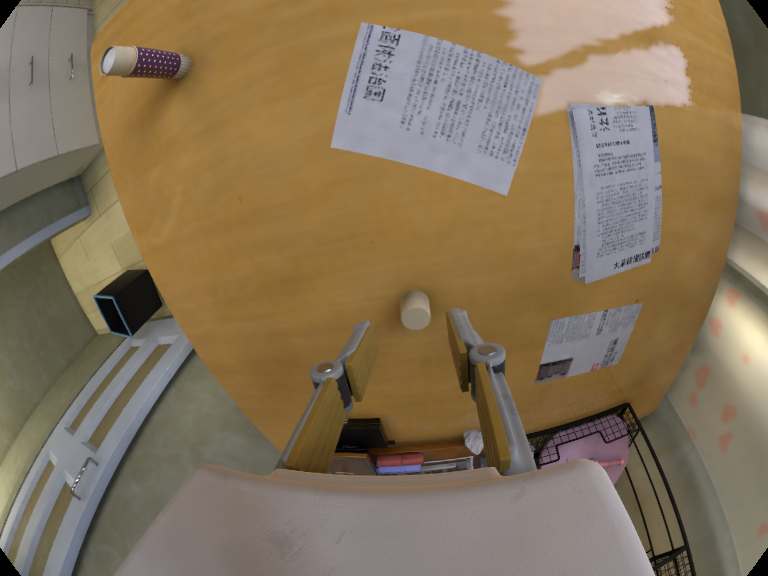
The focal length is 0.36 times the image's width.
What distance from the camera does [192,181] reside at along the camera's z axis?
20.2 centimetres

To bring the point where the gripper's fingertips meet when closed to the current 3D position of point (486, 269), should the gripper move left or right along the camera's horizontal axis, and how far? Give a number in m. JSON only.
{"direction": "right", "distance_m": 0.073}

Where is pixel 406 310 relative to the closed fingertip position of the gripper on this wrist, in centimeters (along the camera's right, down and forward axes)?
(0.2, -1.6, 6.0)

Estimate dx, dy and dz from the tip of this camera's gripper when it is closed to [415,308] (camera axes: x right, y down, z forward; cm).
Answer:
(0.9, -1.8, 5.9)

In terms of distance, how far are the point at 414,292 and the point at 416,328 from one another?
1.25 inches

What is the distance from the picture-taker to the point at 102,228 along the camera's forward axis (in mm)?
1058

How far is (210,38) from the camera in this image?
0.134 meters

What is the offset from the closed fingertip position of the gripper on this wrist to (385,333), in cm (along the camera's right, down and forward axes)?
(-1.5, 1.1, 10.8)

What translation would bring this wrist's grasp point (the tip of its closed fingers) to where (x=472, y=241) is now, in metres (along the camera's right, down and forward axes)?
(0.057, -0.073, 0.053)

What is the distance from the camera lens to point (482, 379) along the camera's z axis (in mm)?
99

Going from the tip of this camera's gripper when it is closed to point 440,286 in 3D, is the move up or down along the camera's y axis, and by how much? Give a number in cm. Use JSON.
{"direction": "up", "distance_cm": 3.6}

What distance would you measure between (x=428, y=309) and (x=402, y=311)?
0.022m

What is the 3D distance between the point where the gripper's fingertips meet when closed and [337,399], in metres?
0.064

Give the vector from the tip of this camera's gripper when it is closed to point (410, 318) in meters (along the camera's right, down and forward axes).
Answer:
(0.006, -0.009, 0.064)

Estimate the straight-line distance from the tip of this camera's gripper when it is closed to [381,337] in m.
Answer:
0.113

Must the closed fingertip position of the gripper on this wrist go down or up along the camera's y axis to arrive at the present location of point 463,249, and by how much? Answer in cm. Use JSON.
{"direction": "up", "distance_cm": 6.7}

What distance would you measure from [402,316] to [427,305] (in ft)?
0.078

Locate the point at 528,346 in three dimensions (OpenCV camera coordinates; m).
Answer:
(0.160, 0.065, 0.277)

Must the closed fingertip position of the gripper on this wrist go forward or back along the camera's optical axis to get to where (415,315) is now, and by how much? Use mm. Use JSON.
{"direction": "forward", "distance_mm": 62}

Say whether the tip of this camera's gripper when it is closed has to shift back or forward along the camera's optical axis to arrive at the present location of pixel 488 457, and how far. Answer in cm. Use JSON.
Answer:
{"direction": "back", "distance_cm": 9.1}
